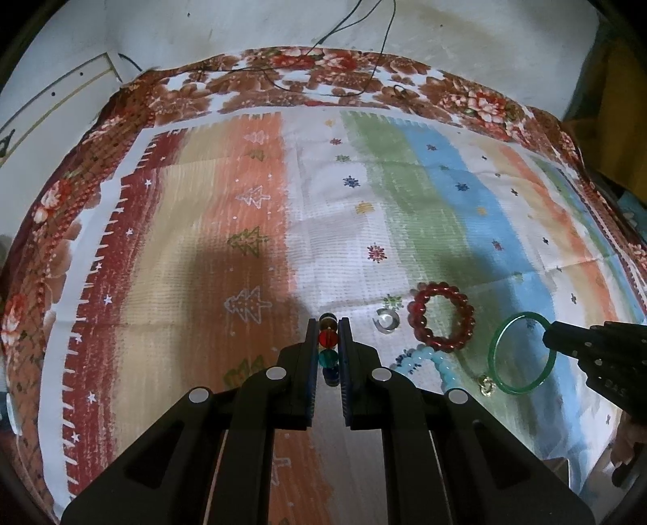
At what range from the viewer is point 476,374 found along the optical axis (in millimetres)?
191

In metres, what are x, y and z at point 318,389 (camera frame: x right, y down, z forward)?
(-0.007, 0.096, 0.176)

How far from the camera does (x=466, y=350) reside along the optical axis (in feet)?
0.670

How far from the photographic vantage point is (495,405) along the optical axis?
0.569 ft

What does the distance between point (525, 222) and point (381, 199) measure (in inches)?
10.86

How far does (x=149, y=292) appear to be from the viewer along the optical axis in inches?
7.92

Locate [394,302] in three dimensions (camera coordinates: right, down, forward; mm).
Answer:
(62, 34, 225)

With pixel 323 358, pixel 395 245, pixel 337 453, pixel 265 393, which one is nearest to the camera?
pixel 265 393

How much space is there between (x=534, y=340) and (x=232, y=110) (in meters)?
0.643

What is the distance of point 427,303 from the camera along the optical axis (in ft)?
0.753

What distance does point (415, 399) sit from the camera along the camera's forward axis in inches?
2.57

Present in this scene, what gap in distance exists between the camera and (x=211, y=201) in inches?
10.63

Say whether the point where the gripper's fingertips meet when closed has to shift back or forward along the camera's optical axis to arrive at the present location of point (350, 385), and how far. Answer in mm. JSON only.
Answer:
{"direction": "back", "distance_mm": 54}

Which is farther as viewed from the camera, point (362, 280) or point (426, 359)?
point (362, 280)

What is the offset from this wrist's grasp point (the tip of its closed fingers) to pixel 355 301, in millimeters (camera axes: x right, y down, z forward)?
(25, -3, 93)

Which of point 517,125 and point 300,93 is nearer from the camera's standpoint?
point 300,93

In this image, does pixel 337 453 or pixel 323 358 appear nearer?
pixel 323 358

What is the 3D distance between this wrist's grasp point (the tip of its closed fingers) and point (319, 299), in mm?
91

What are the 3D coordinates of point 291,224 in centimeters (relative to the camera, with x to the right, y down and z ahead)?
(-3.9, -4.6, 26.3)

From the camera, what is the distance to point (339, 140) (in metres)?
0.373

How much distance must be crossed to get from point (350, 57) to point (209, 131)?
57.8cm

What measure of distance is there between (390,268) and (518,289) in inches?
7.23

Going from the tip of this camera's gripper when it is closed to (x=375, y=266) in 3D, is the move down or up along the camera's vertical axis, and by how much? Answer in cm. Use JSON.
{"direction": "up", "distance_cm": 3.5}

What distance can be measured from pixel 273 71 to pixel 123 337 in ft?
2.340

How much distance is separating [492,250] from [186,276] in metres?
0.368

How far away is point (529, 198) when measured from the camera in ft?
1.231

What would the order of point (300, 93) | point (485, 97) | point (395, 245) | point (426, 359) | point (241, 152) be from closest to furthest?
point (426, 359), point (395, 245), point (241, 152), point (300, 93), point (485, 97)
